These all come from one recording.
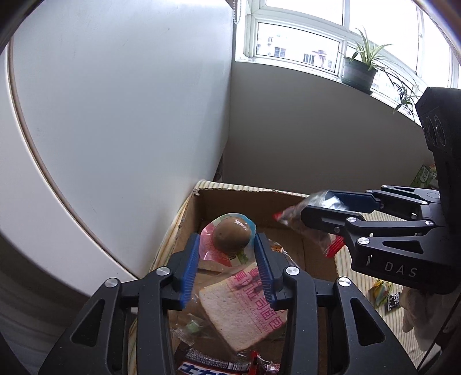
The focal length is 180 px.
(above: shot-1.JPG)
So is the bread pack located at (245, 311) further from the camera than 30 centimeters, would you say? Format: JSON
{"estimate": false}

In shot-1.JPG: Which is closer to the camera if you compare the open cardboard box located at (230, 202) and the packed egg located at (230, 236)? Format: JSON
{"estimate": "packed egg"}

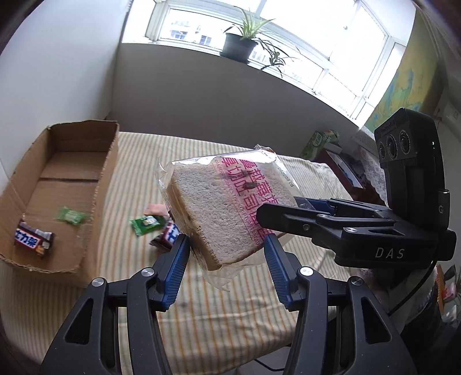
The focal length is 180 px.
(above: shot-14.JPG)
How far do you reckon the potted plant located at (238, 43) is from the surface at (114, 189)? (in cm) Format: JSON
{"estimate_cm": 70.5}

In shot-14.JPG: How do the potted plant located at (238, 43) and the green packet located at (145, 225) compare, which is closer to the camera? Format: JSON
{"estimate": "green packet"}

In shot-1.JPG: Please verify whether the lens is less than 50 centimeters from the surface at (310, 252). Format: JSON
{"estimate": true}

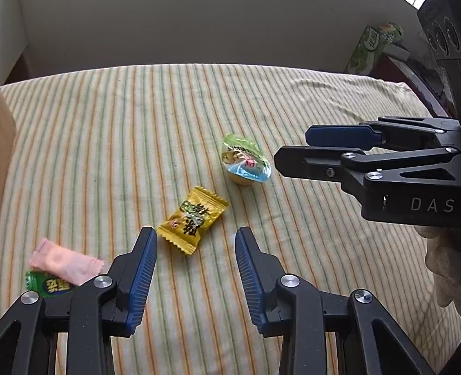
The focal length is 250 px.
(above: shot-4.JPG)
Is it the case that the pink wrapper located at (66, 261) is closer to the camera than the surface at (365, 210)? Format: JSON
{"estimate": false}

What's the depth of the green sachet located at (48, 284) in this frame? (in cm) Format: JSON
{"estimate_cm": 11.2}

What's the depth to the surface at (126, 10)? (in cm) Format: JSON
{"estimate_cm": 47.0}

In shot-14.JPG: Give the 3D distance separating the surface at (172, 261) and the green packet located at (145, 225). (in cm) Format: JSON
{"estimate_cm": 15.2}

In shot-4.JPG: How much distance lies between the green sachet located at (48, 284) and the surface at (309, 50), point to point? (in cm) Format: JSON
{"estimate_cm": 90.6}

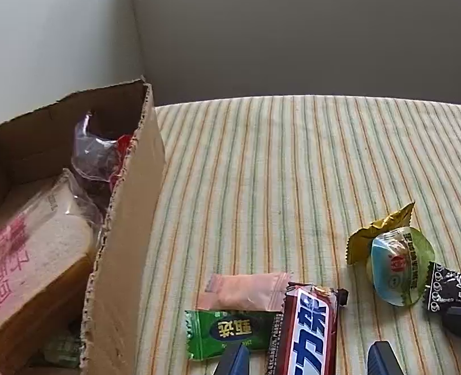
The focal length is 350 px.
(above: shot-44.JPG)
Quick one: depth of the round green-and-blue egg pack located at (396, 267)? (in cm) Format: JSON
{"estimate_cm": 14.7}

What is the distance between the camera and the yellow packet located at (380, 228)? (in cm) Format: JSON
{"estimate_cm": 16.0}

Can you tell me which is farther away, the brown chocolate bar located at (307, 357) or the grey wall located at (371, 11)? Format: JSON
{"estimate": "grey wall"}

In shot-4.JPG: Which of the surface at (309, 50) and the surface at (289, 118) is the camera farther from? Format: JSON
{"estimate": "surface at (309, 50)"}

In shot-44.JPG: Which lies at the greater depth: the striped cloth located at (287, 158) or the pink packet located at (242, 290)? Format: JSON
{"estimate": "striped cloth"}

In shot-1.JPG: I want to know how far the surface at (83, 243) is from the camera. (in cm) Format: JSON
{"estimate_cm": 8.1}

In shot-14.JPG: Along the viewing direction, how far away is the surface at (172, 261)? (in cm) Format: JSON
{"estimate_cm": 8.3}

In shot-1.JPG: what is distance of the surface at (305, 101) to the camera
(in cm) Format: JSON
{"estimate_cm": 53.0}

